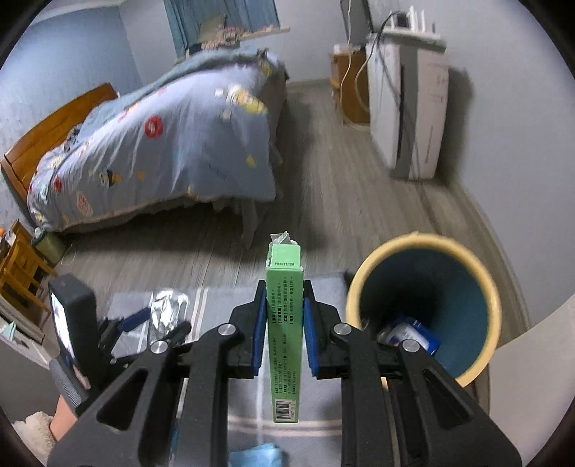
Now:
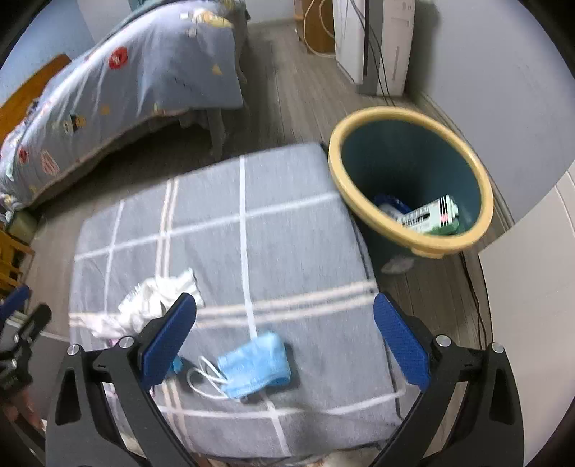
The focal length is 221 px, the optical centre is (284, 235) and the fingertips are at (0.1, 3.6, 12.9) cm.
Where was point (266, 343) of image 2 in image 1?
[268, 453]
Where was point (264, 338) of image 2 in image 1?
[267, 449]
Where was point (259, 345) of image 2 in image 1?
[263, 453]
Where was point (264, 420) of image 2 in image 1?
out of view
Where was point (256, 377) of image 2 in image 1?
out of view
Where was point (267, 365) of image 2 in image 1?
out of view
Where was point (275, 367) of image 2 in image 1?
out of view
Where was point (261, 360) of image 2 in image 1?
[262, 463]
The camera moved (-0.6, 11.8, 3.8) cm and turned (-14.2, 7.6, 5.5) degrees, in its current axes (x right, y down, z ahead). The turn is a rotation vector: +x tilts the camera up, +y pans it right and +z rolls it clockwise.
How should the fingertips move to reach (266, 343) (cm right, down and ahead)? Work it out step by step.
Same point in image 1: (268, 453)
Lens distortion: too large to triangulate
Depth by eye ≈ 18.2 cm
Right of the camera ≈ -1.7 cm
Down from the camera ≈ 9.8 cm
From the fingertips = (right, down, depth) − fingertips = (-1.7, 9.8, 18.2) − (0.1, 3.6, 12.9) = (-1.8, 6.2, 5.3) cm
If I closed now, would that point be between the fingertips? no
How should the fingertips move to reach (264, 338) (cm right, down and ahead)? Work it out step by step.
Same point in image 1: (267, 449)
Lens distortion: too large to triangulate
Depth by eye ≈ 18.6 cm
Right of the camera ≈ -1.9 cm
Down from the camera ≈ 9.4 cm
From the fingertips = (right, down, depth) − fingertips = (-1.9, 9.4, 18.6) − (0.1, 3.6, 12.9) = (-2.0, 5.8, 5.7) cm
If I closed now, would that point be between the fingertips? no
